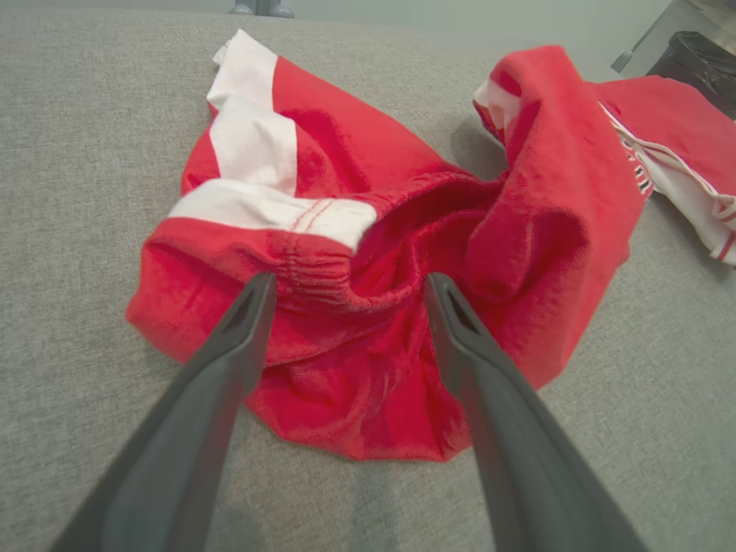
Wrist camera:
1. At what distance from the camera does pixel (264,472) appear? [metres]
0.124 metres.
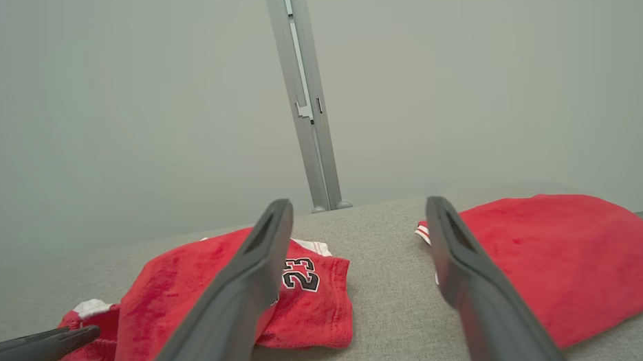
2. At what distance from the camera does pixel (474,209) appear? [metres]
0.381 metres.
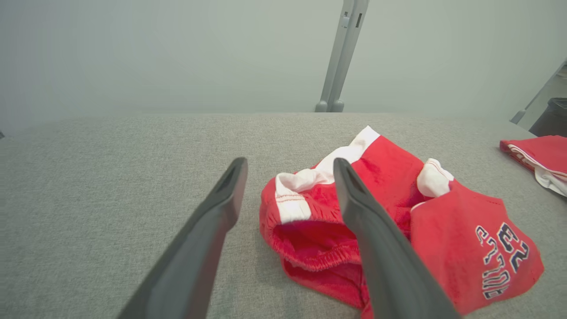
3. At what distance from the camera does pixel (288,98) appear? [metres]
0.706 metres.
